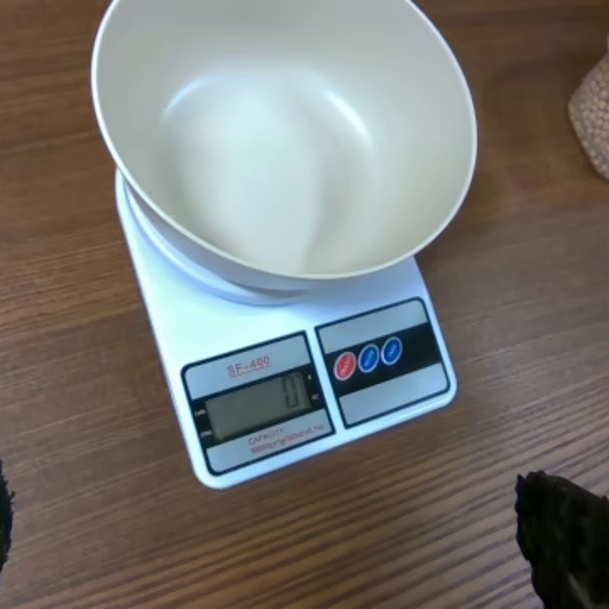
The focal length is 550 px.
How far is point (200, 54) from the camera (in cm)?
27.2
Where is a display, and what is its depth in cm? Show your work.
Position in the image: (263, 405)
Opposite edges: (211, 421), (304, 390)
Span in the image = sqrt((304 - 211)**2 + (421 - 390)**2) = 98 px
True span ~ 4.9 cm
Distance from the camera = focal length * true span / span in the image = 550 * 4.9 / 98 = 27.5 cm
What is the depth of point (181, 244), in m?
0.22
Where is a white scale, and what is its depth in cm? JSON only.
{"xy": [300, 374], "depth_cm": 28.2}
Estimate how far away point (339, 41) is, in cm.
28.4
